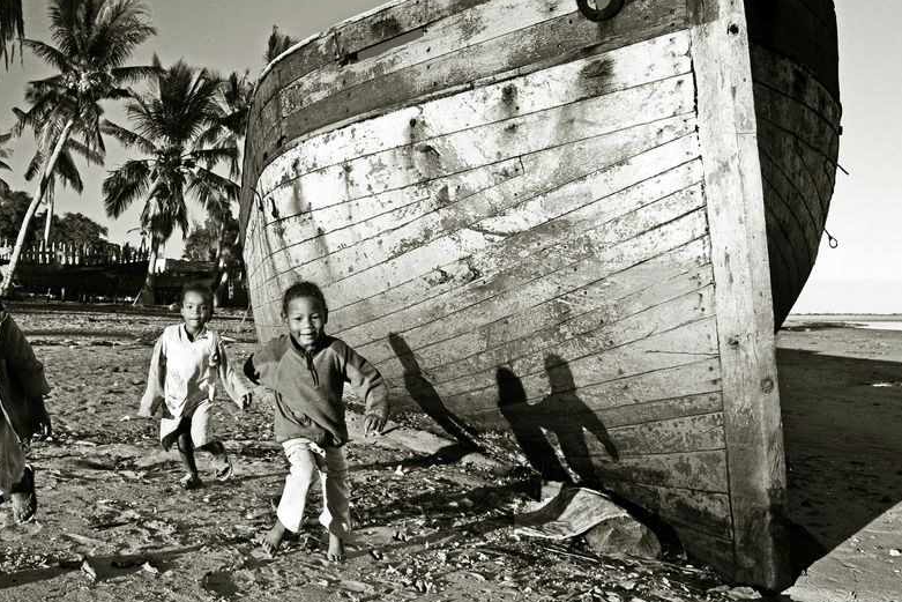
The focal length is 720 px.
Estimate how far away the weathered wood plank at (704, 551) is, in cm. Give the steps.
Endpoints: (672, 528), (735, 560)
Physical size ≈ 29.8 cm
Apparent size = √((735 − 672)² + (560 − 528)²) = 71 px
Distance from the camera = focal length × physical size / apparent size = 720 × 29.8 / 71 = 302.2 cm
